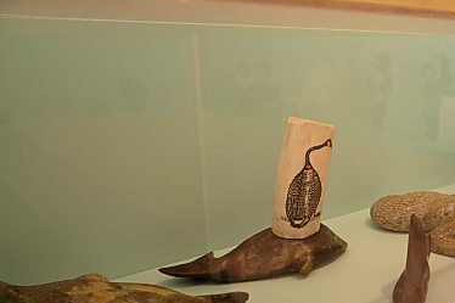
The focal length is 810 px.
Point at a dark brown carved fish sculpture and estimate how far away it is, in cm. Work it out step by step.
Location: (264, 258)
Opposite edges: (159, 270), (344, 243)
Apparent size = sqrt((344 - 159)^2 + (270 - 243)^2) = 187 px
Real size: about 23.0 cm
Depth = focal length * real size / apparent size = 810 * 23.0 / 187 = 99.6 cm
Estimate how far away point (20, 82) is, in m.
0.839
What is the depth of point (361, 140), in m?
1.251
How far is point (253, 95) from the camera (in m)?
1.019
